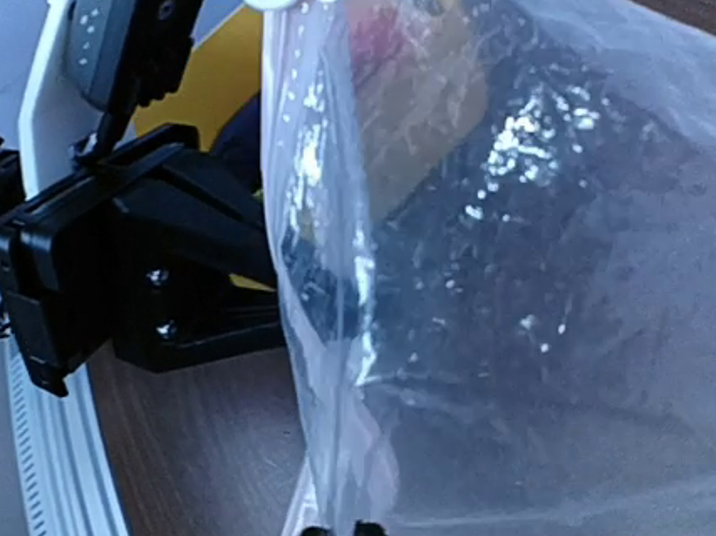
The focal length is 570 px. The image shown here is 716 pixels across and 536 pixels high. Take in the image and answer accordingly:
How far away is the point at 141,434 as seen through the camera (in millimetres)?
439

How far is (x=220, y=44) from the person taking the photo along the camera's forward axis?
47.0 cm

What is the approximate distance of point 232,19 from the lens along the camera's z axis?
0.462m

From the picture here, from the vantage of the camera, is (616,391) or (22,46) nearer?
(616,391)

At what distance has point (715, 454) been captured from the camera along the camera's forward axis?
25.5 cm

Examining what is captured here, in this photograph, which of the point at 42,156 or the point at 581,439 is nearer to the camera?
the point at 42,156

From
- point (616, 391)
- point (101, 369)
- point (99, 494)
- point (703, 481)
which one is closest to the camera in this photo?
point (703, 481)

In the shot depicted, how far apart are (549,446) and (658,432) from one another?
6.3 centimetres

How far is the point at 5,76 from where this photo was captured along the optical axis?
63.6 cm

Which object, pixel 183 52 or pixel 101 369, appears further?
pixel 101 369

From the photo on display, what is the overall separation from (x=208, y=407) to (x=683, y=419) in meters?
0.331

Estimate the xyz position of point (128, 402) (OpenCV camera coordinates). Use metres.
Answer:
(-0.201, 0.120, 0.464)

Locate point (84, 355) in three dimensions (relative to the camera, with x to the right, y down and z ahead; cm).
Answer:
(-9.0, 3.0, 17.2)

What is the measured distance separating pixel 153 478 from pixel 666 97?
1.572 feet

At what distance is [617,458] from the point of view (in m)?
0.279

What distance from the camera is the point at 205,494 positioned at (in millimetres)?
386

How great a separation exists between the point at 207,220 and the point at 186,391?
0.311 m

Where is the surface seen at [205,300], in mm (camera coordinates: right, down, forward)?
(-52, 11, 190)

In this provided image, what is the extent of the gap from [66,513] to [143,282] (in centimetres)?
39.8

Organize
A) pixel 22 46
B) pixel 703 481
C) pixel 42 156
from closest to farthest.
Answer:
1. pixel 42 156
2. pixel 703 481
3. pixel 22 46

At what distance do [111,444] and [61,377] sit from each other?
32.8 centimetres

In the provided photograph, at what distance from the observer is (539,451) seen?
29.9 centimetres

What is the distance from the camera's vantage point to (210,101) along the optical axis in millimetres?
502
